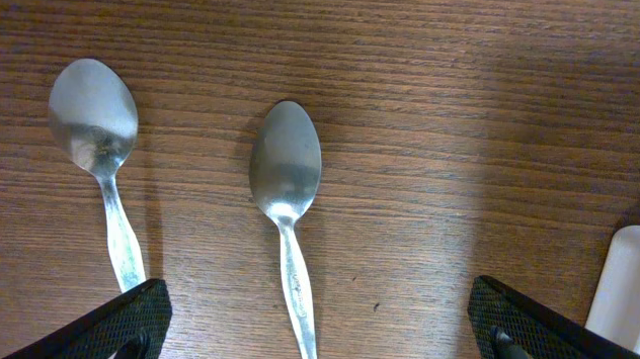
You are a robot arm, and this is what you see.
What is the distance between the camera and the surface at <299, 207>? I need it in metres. The surface at <299, 207> has a depth from the camera of 0.129 metres.
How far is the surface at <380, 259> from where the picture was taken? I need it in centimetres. The surface at <380, 259> has a depth from the camera of 14.4 centimetres.
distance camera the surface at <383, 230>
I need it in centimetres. Relative to the camera, the surface at <383, 230> sits at a depth of 14.0 centimetres.
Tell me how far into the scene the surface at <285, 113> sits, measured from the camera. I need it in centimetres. The surface at <285, 113> appears at a camera distance of 12.5 centimetres.
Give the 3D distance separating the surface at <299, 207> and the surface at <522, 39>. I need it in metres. The distance separating the surface at <299, 207> and the surface at <522, 39> is roughly 0.102 metres.
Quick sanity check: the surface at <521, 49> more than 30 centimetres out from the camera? nope
